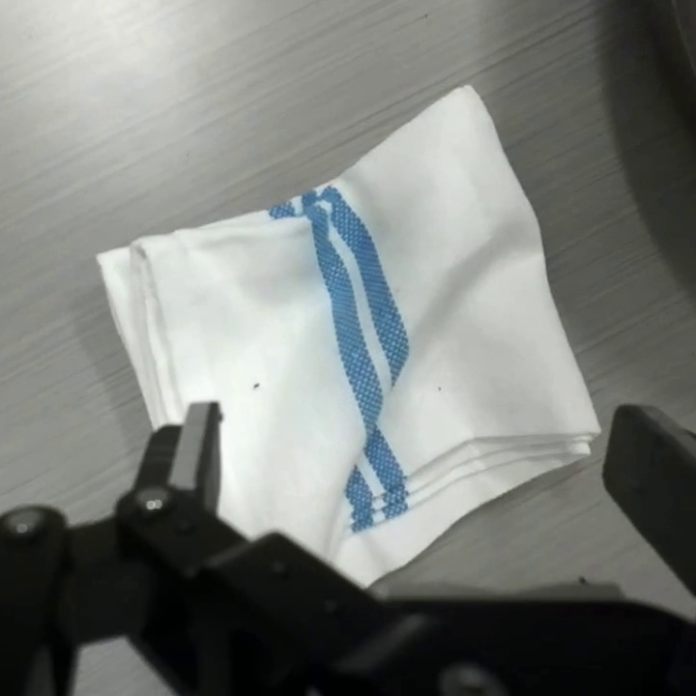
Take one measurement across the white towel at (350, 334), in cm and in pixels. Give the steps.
True size ≈ 14.4 cm
Edges: (289, 201), (442, 532)
Size in pixels = √((442 - 289)² + (532 - 201)²) = 365 px
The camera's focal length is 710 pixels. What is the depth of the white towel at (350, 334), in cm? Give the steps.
Distance from the camera = focal length · true size / size in pixels = 710 · 14.4 / 365 = 28.0 cm
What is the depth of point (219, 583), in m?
0.092
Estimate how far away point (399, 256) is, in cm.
26.5
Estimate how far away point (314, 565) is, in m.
0.093
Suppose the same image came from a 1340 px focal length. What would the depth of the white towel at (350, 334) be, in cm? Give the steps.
Distance from the camera = focal length · true size / size in pixels = 1340 · 14.4 / 365 = 52.9 cm
